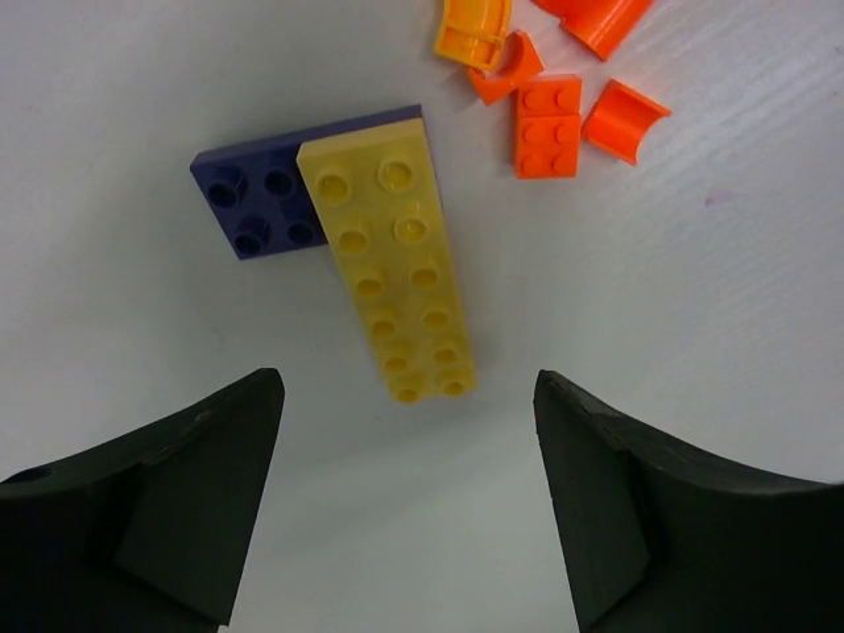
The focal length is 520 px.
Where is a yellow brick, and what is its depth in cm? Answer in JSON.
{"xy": [371, 181], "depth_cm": 13.1}
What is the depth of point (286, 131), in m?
0.142
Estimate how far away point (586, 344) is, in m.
0.183
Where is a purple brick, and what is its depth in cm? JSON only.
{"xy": [251, 183], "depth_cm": 14.1}
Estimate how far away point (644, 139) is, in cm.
14.3
